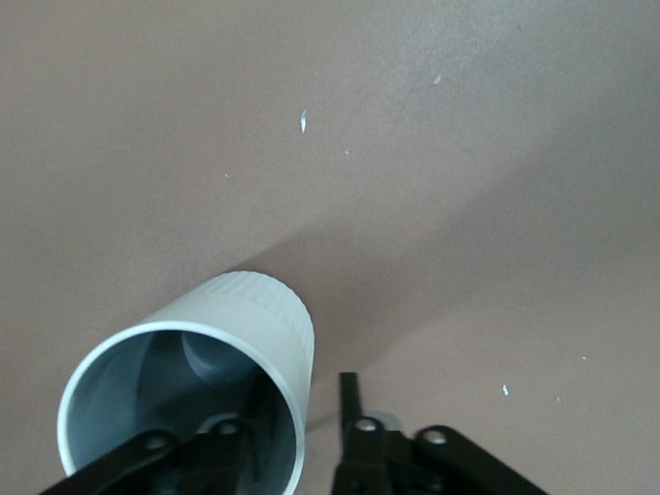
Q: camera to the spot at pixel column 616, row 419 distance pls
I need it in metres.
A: 0.221 metres or so.
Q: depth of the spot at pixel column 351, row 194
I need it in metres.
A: Roughly 0.208 metres.
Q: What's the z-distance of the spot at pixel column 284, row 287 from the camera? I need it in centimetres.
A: About 21.2 centimetres from the camera.
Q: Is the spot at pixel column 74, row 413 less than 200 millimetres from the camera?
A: Yes
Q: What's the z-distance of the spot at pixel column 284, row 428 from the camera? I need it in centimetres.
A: Its depth is about 14.7 centimetres.
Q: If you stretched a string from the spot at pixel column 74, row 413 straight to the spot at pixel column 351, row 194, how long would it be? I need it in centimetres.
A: They're about 14.8 centimetres apart.
